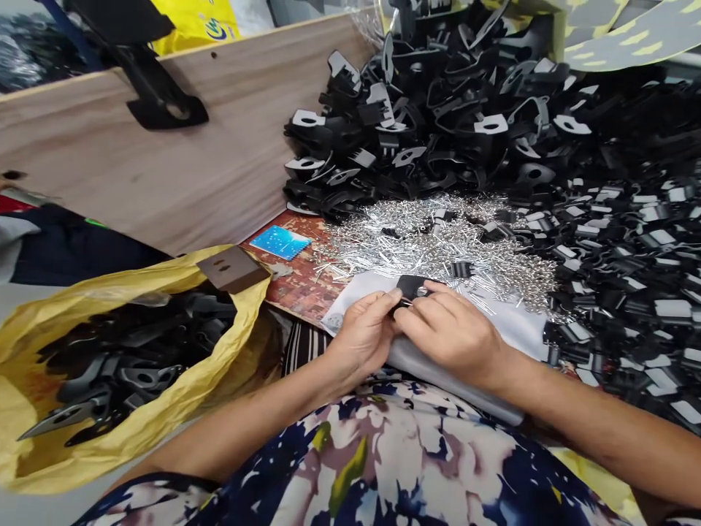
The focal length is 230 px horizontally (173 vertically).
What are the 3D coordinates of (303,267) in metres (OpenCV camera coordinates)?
(-0.086, 0.010, 0.462)

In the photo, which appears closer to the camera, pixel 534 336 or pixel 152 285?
pixel 534 336

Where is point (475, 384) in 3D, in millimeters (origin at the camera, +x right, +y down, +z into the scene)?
(118, 153, 202)

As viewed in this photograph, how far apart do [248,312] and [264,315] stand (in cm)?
15.1

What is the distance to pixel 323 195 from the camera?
0.488 metres

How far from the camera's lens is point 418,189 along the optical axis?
0.473 metres

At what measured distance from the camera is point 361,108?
36.3 centimetres

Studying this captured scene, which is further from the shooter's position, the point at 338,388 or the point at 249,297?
the point at 249,297

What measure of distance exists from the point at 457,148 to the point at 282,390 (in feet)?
1.888

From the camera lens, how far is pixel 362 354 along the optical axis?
9.82 inches

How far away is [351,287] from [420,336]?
0.739 feet

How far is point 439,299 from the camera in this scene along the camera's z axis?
0.214m

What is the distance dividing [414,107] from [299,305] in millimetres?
493

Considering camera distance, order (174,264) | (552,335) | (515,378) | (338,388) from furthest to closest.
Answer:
(174,264)
(552,335)
(338,388)
(515,378)

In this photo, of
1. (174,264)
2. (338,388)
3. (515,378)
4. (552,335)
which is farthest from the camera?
(174,264)

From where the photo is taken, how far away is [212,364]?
35.9 cm

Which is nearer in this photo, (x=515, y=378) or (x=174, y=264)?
(x=515, y=378)

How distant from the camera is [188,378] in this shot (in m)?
0.369

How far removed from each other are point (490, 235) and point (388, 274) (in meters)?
0.214

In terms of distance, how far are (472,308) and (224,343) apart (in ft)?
1.158

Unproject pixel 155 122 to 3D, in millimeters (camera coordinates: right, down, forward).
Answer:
(-215, -209, 296)

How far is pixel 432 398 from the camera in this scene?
28.1 centimetres

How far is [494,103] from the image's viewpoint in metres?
0.351
